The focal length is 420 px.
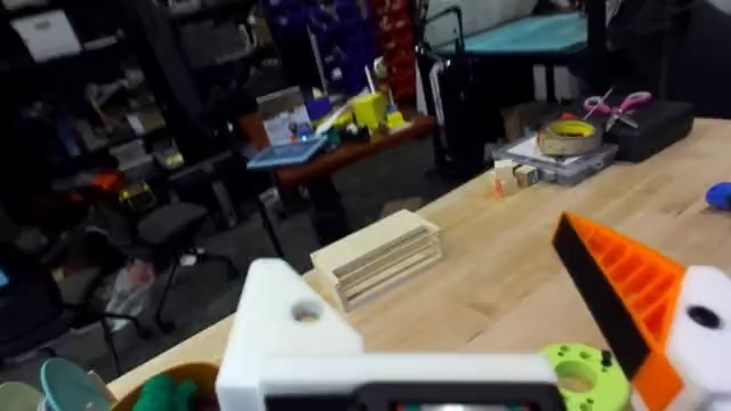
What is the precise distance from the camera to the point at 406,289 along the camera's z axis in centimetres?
61.1

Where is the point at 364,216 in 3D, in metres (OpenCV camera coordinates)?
(0.018, 0.044, 2.738)

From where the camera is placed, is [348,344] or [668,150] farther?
[668,150]

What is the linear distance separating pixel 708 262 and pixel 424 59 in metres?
2.17

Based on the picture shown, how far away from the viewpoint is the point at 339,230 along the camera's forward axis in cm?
174.5

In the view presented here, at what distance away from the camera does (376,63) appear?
6.125ft

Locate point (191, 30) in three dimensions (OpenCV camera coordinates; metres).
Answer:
(-1.281, -1.345, 3.117)

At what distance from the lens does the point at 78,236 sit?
8.437ft

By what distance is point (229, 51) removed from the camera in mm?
3274

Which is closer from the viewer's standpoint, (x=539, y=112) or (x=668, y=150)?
(x=668, y=150)

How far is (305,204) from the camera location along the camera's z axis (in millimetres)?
3146

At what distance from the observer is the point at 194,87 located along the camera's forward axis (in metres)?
3.11

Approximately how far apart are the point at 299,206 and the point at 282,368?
10.017ft

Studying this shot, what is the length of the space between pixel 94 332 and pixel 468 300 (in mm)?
2607

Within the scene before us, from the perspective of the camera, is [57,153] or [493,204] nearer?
[493,204]

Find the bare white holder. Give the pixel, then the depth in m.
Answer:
[286, 331], 0.148 m

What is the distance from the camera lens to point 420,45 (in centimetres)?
227.6

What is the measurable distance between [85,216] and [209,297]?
4.541 feet
